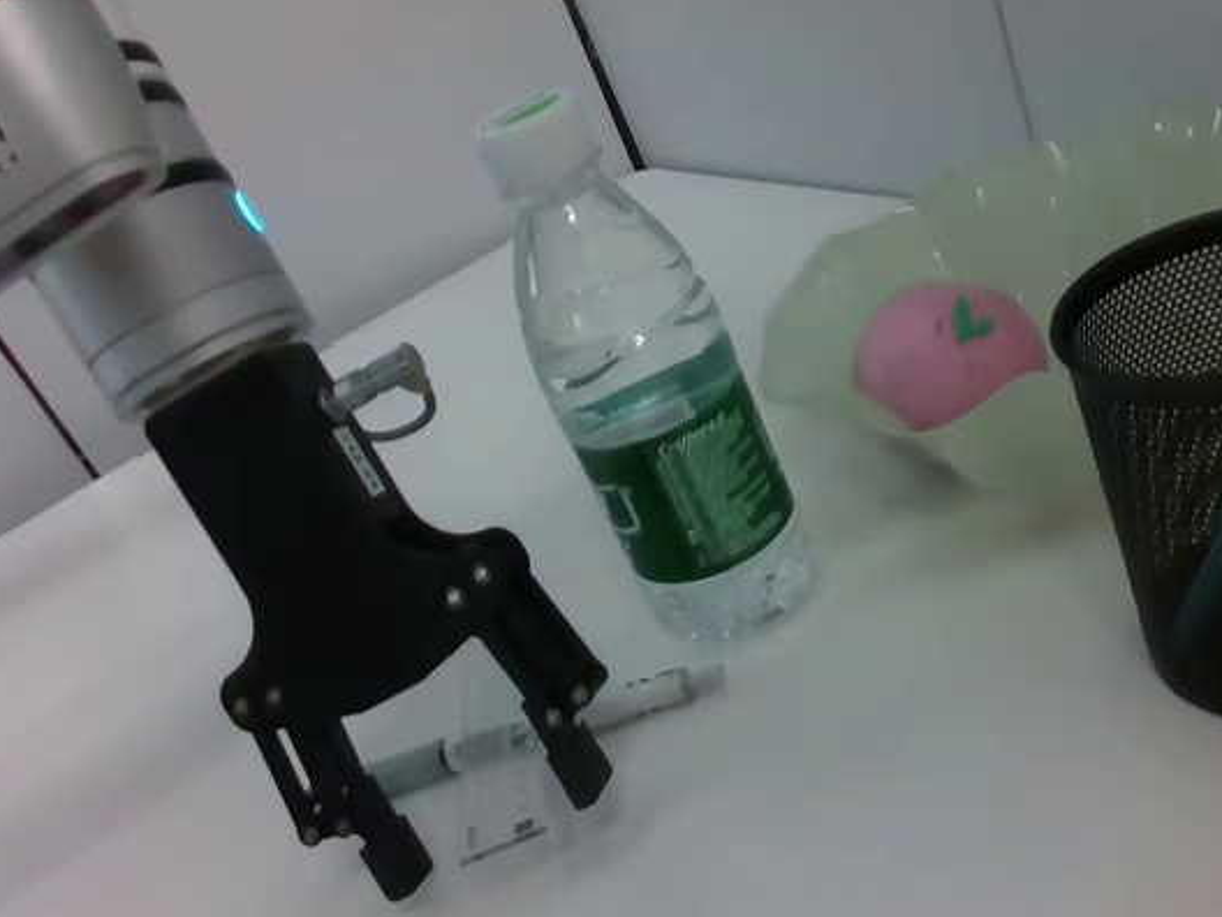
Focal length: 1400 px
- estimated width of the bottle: 59 mm.
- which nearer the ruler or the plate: The ruler.
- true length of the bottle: 179 mm.
